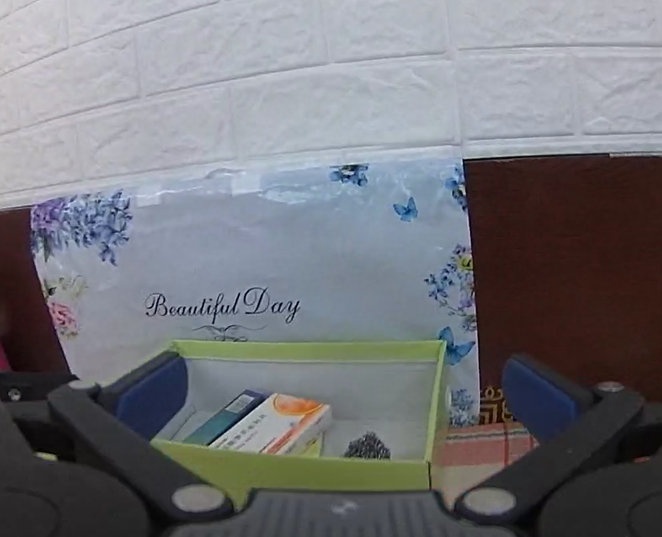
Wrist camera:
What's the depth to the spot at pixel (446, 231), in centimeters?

39.9 cm

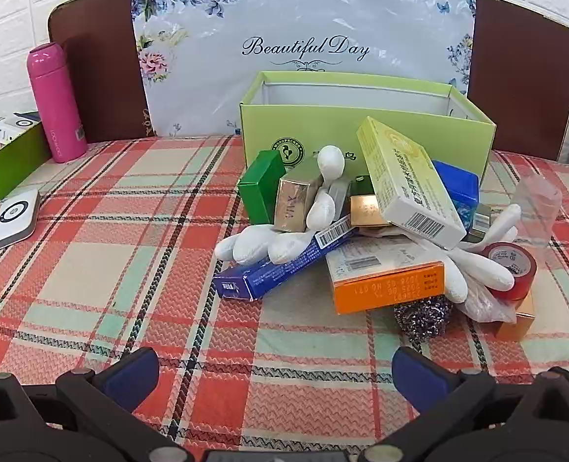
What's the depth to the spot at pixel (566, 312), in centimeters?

25.4 cm

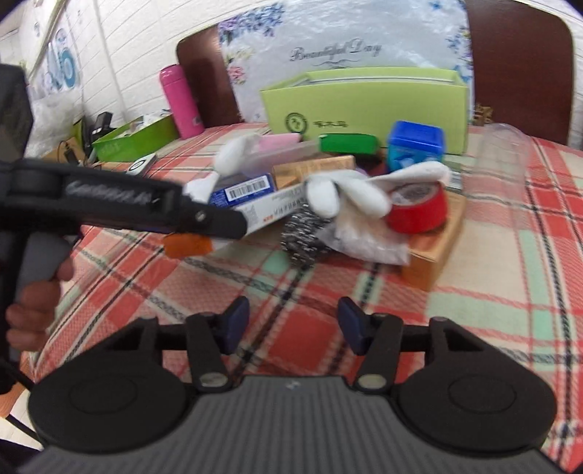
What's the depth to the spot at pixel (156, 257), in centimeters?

25.1 cm

